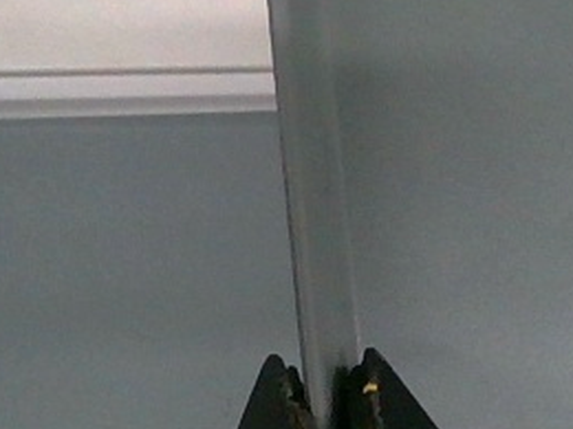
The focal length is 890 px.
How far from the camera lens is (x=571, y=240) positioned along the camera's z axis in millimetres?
113

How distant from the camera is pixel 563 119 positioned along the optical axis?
0.377 feet

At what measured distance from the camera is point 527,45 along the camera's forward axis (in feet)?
0.386

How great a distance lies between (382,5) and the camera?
11.8 cm

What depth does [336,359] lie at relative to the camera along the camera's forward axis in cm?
9.3

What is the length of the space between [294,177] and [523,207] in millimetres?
31

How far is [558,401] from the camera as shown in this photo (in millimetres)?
111

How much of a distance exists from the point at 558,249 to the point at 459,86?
0.079 ft

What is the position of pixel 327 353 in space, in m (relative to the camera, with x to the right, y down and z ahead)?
(0.004, 0.014, 0.093)

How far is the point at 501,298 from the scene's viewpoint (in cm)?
11.2

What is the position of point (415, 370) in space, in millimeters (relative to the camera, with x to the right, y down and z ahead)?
(16, 19, 109)

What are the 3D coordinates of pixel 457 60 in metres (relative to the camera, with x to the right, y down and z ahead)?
(0.022, -0.020, 0.116)

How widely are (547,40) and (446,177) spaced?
24mm

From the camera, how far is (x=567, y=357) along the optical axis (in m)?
0.111

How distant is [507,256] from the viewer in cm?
11.2
